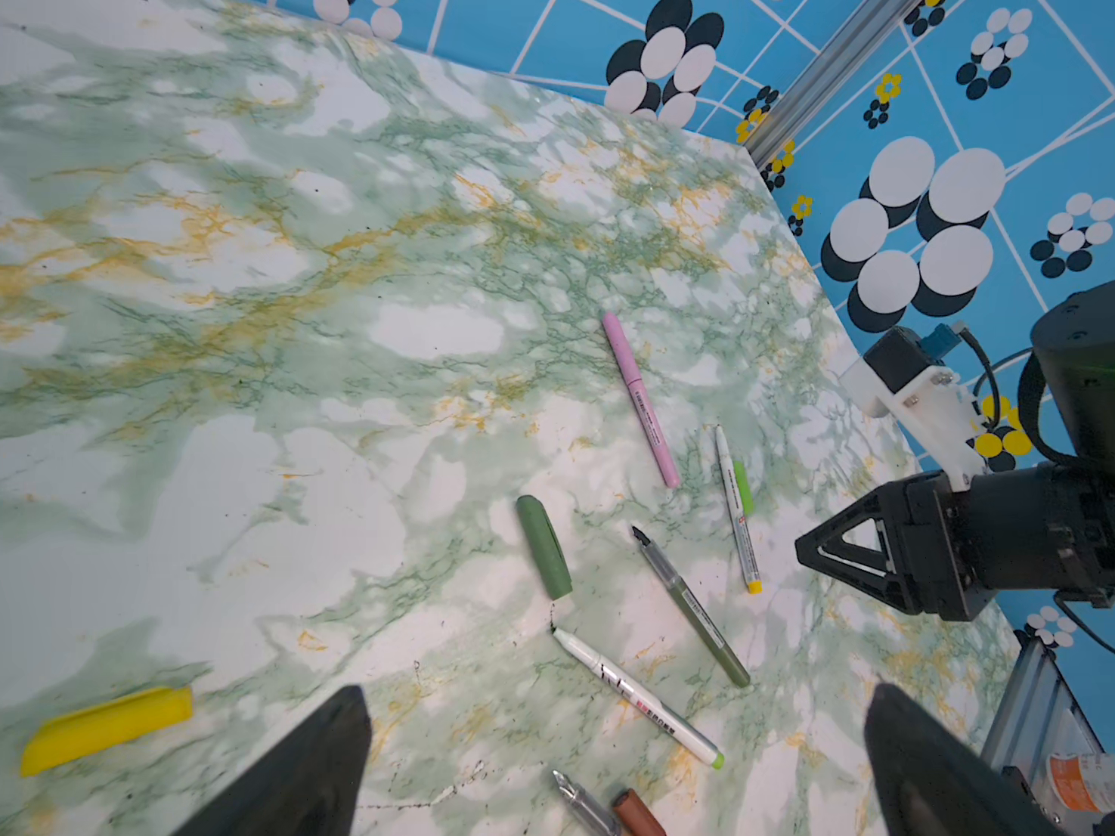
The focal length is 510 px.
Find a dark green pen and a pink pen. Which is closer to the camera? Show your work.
Dark green pen: pixel (667, 573), depth: about 33.5 cm
Pink pen: pixel (611, 321), depth: about 40.2 cm
Compare the depths: 33.5 < 40.2
Closer: dark green pen
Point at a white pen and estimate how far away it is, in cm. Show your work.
Pixel: (591, 657)
Edge pixels: (556, 628), (722, 765)
Size in pixels = sqrt((722 - 556)^2 + (765 - 628)^2) = 215 px
Actual size: about 12.6 cm
Distance from the camera = focal length * actual size / size in pixels = 510 * 12.6 / 215 = 29.9 cm
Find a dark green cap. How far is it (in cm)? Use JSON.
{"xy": [540, 535], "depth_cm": 29.1}
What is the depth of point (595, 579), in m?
0.310
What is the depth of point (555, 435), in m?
0.338
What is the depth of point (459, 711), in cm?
24.0
